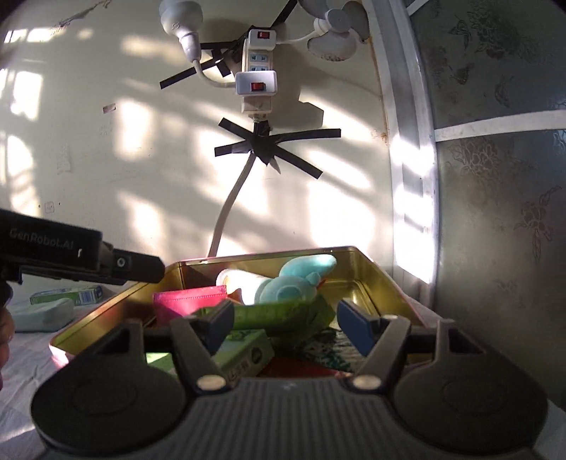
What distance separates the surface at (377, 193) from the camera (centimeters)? roughly 50.1 centimeters
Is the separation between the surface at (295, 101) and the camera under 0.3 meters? nope
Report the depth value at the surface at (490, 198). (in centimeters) roughly 30.0 centimeters
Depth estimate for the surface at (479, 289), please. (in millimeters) roughly 344 millimeters
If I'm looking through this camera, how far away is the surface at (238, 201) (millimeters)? roughly 468 millimeters
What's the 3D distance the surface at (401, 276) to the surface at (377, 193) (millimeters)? roughly 182 millimeters
